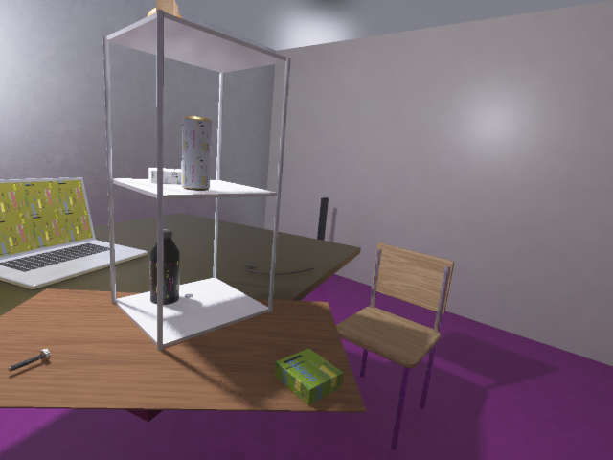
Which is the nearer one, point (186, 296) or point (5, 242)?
point (186, 296)

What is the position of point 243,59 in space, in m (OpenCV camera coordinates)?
(-0.128, -0.348, 0.702)

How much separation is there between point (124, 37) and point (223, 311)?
0.567 meters

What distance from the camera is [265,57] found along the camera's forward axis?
66.5 cm

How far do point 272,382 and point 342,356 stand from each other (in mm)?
154

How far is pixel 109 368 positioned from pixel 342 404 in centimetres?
37.3

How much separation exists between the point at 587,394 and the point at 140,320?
2701 mm

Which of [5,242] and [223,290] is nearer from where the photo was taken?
[223,290]

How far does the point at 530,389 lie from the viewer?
7.064 feet

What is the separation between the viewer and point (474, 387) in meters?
2.121

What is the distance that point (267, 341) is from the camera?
0.671 metres

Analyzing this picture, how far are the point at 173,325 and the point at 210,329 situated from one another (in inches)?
2.85

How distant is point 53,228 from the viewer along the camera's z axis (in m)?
1.065

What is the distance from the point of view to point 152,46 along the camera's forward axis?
66.5cm

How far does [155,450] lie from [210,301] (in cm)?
112.3

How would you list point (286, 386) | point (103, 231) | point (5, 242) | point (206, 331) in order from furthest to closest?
1. point (103, 231)
2. point (5, 242)
3. point (206, 331)
4. point (286, 386)

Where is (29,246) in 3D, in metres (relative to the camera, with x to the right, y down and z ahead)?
(-0.807, 0.049, 0.999)

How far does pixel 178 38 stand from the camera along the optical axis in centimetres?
60.1

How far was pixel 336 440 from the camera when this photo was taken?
64.09 inches

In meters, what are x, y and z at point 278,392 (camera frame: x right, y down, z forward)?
(-0.044, 0.251, 0.531)

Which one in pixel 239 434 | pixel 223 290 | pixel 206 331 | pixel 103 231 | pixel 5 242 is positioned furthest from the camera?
pixel 239 434

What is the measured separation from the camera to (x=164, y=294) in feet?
2.499
